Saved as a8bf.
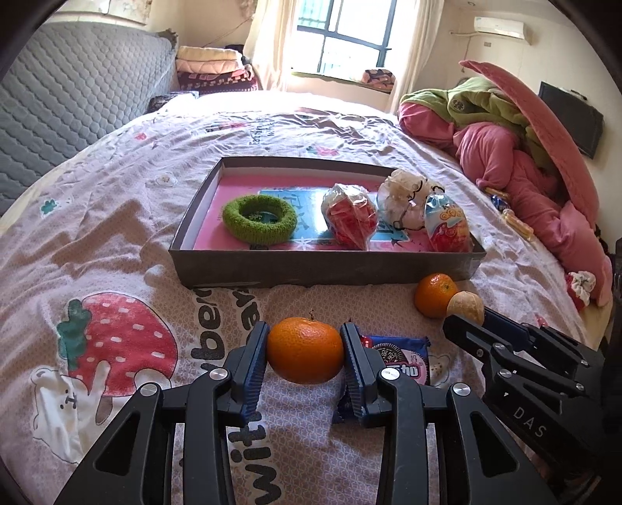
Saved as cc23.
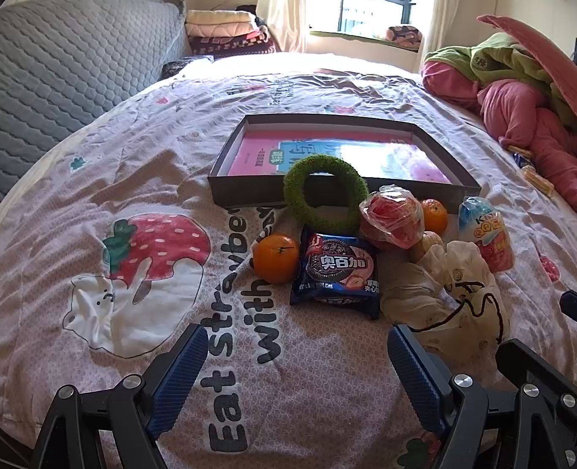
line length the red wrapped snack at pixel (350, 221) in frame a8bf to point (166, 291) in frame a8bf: 16 centimeters
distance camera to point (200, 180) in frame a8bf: 31 centimeters
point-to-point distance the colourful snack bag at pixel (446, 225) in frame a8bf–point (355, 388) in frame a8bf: 20 centimeters
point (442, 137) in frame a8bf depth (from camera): 75 centimeters
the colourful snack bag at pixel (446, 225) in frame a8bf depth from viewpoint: 21 centimeters
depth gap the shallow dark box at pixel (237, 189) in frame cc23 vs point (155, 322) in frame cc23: 9 centimeters
